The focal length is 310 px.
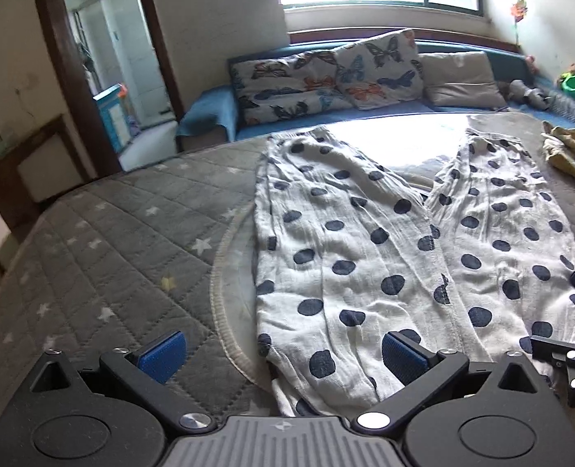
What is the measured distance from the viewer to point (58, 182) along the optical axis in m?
1.99

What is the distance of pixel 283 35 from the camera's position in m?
1.65

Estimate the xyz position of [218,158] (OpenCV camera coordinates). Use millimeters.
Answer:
(-118, -130, 501)

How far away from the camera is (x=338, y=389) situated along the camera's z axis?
174mm

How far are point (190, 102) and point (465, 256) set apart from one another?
1989 millimetres

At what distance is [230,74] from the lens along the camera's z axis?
164.7cm

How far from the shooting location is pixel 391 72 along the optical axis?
156.6 cm

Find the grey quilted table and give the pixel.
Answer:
(119,237)

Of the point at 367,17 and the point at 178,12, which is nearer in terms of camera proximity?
the point at 178,12

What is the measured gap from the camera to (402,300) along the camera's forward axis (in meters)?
0.23

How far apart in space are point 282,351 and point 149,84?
13.969 ft

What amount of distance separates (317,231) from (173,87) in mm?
1930

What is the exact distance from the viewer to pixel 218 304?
0.26 m

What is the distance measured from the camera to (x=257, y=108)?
60.93 inches

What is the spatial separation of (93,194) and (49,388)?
558 mm

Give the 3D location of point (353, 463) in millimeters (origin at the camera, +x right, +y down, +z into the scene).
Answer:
(12, 42, 44)

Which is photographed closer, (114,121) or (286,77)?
(286,77)

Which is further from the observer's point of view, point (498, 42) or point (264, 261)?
point (498, 42)
